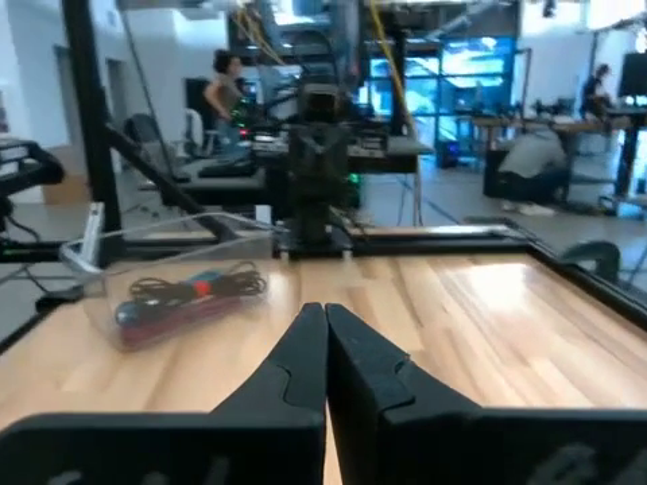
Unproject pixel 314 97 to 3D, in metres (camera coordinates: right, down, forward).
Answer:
(-0.013, -0.194, 0.586)

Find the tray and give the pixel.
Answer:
(174, 256)

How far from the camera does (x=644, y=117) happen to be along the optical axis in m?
3.94

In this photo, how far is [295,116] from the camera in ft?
2.02

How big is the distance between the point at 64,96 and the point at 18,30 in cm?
86.4

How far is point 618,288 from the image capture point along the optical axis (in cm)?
58.6

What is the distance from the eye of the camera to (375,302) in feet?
1.93

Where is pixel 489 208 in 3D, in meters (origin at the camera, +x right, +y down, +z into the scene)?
(1.556, -0.323, 4.250)

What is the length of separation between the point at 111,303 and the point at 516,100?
5618 millimetres

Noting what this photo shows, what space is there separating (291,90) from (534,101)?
533.7 centimetres

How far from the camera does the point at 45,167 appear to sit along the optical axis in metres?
0.79

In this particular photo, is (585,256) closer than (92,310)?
No

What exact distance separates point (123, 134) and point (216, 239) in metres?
0.23

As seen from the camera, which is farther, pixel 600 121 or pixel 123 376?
pixel 600 121

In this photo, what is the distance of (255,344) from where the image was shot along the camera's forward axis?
1.588 ft

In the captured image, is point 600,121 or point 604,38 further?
point 604,38

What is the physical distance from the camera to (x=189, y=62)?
496.3 centimetres

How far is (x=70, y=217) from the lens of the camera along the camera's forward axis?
168.45 inches
